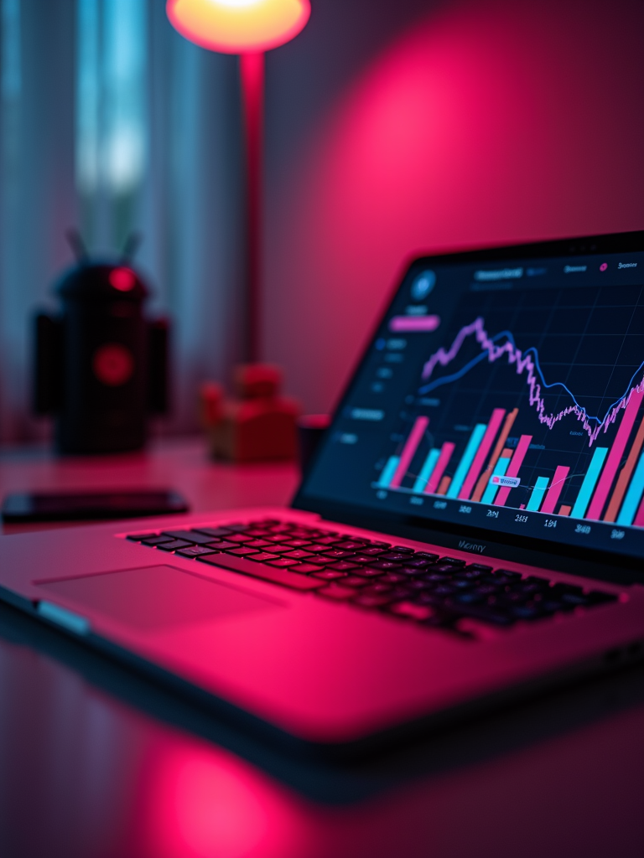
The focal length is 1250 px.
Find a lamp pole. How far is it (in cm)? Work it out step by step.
Position in the image: (252, 193)
Endpoints: (252, 54), (252, 360)
Span in the image = 360 - 54 = 306 px
True span ≈ 30.6 cm
Distance from the camera = focal length · true span / span in the image = 1250 · 30.6 / 306 = 125.0 cm
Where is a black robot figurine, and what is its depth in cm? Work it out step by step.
Position in the image: (100, 359)
Endpoints: (77, 239), (100, 452)
Span in the image = √((100 - 77)² + (452 - 239)²) = 214 px
True span ≈ 19.5 cm
Distance from the camera = focal length · true span / span in the image = 1250 · 19.5 / 214 = 113.9 cm
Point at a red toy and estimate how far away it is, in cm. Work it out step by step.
Position in the image: (251, 417)
Endpoints: (212, 382), (287, 458)
Span in the image = √((287 - 212)² + (458 - 382)²) = 107 px
True span ≈ 9.5 cm
Distance from the camera = focal length · true span / span in the image = 1250 · 9.5 / 107 = 111.0 cm
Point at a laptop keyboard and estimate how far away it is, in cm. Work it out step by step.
Position in the image: (378, 574)
Endpoints: (131, 536), (615, 598)
Span in the image = √((615 - 131)² + (598 - 536)²) = 488 px
True span ≈ 24.5 cm
Distance from the camera = focal length · true span / span in the image = 1250 · 24.5 / 488 = 62.8 cm
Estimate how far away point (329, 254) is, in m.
1.20
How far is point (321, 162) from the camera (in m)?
1.21
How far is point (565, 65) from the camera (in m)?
0.95
